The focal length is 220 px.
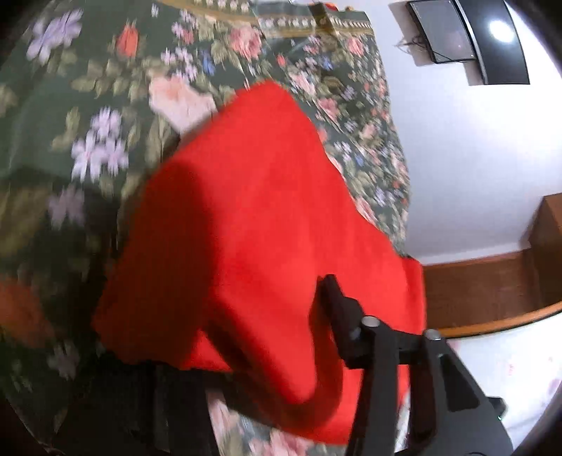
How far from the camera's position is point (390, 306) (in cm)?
17.4

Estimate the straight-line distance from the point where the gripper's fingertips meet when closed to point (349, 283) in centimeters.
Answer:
4.4

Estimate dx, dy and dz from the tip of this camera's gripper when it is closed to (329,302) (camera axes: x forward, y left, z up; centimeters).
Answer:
(-4.1, -2.1, 0.1)

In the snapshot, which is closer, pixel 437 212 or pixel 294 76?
pixel 294 76

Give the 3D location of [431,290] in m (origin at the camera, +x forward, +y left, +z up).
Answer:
(1.683, -1.474, -0.632)

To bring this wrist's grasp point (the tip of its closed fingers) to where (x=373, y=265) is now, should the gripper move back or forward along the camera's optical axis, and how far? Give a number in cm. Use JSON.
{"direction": "forward", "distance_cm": 3.8}

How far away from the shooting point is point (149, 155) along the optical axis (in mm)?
72

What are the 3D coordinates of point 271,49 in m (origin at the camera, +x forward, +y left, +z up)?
(0.222, 0.014, 0.244)

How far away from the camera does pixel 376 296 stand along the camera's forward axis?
0.158 metres

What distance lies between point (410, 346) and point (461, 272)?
7.800 ft

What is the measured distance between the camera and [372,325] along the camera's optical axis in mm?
72

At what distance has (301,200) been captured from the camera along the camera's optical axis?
10.8 cm

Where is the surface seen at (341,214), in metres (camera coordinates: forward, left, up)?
(0.148, -0.042, 0.008)

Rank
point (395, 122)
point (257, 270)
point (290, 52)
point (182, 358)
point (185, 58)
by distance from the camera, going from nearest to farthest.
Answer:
point (182, 358) < point (257, 270) < point (185, 58) < point (290, 52) < point (395, 122)

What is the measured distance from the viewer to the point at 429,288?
1715 millimetres

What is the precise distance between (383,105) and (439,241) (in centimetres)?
188.7

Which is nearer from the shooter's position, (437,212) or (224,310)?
(224,310)

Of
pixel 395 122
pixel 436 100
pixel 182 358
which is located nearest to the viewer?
pixel 182 358

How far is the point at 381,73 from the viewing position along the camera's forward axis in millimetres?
405

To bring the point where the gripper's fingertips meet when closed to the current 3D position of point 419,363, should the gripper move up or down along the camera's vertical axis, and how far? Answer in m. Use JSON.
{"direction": "down", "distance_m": 0.021}

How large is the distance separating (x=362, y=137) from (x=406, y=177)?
267 mm

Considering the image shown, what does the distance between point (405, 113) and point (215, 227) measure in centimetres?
146.6

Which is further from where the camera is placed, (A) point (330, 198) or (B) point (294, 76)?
(B) point (294, 76)

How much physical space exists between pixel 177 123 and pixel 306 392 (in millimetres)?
135

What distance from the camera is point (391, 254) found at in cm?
21.4

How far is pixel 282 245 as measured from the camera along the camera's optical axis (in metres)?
0.086
